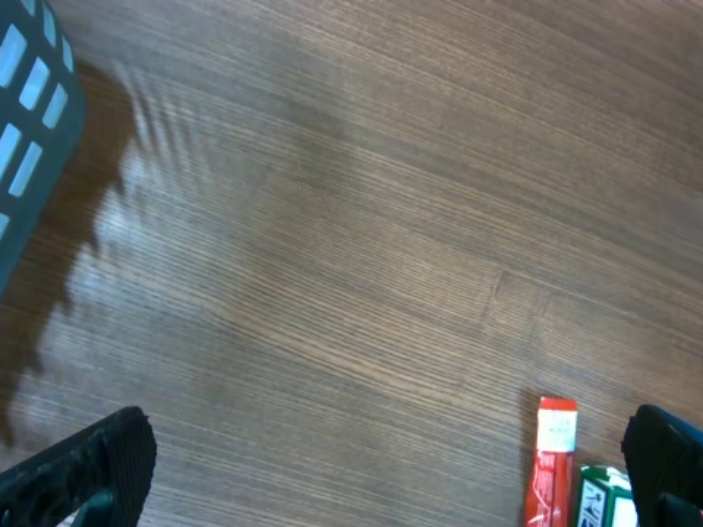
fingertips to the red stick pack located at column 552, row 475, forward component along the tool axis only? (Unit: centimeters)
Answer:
Around 14.0 cm
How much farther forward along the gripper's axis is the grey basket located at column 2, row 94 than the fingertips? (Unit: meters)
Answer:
Around 0.129 m
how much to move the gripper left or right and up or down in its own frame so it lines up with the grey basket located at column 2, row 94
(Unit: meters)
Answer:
0.157 m to the left, then 0.050 m up
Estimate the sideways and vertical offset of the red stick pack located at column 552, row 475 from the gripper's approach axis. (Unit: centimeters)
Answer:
10.2 cm to the right, then 17.9 cm down
